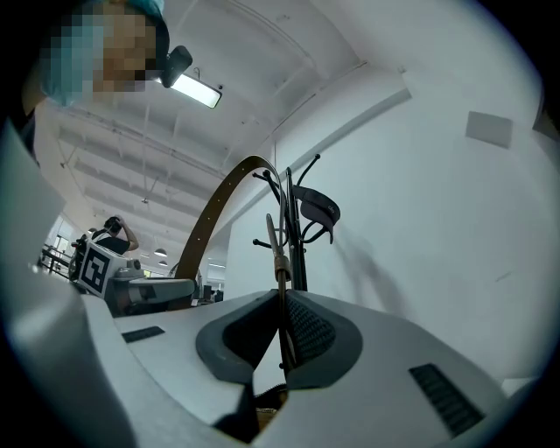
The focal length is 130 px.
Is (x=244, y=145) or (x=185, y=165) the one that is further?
(x=185, y=165)

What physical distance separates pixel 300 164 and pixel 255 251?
86.3 centimetres

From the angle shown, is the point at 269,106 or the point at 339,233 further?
the point at 269,106

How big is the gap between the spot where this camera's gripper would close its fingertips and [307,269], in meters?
0.633

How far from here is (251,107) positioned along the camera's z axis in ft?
5.095

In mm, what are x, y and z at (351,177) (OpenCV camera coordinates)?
(394, -263, 668)

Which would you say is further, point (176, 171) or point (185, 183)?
point (185, 183)

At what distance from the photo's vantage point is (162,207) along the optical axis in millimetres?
3717

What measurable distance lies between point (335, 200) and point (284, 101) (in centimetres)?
176.7

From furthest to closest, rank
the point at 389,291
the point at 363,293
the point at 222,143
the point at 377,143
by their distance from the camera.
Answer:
the point at 222,143 → the point at 377,143 → the point at 363,293 → the point at 389,291

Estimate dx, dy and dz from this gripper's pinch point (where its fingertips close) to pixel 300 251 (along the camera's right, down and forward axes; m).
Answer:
(0.070, 0.036, 0.313)

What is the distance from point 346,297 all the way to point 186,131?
10.232 ft

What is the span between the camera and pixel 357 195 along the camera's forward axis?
0.610 m

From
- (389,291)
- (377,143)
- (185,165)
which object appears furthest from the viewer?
(185,165)

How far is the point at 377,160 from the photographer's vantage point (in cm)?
56.6

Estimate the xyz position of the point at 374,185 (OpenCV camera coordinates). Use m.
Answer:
(0.456, -0.185, 0.550)

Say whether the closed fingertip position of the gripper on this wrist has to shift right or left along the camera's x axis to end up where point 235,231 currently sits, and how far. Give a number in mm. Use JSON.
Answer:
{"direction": "left", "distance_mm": 593}

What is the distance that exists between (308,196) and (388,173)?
1.522ft

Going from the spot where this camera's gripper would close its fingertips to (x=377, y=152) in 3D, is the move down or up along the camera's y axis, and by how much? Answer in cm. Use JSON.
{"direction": "up", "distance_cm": 44.3}

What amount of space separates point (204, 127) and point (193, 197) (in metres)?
2.319

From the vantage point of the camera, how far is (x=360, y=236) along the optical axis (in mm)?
540

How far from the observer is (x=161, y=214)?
4.101 m

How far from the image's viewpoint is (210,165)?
2355 mm

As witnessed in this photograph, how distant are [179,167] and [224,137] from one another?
4.973 ft

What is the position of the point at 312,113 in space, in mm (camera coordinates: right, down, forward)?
(331, -1153, 1120)

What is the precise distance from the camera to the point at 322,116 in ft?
3.189

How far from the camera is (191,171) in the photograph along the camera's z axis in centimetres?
274.9
